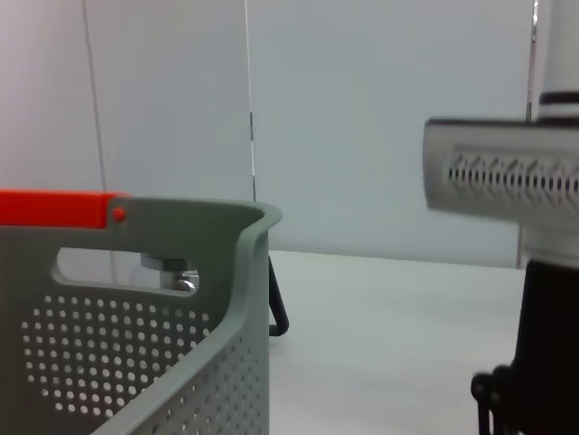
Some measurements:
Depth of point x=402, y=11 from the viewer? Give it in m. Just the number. 0.853
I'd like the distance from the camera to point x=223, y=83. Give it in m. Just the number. 0.963
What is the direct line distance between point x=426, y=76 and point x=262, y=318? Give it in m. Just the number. 0.609
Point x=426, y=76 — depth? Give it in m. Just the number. 0.860
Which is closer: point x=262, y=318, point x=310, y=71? point x=262, y=318
